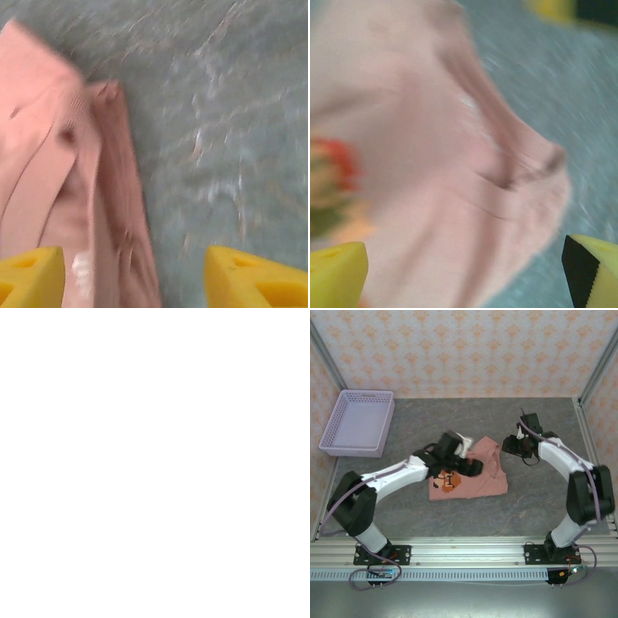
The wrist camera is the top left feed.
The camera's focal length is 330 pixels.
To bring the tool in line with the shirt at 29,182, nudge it left.
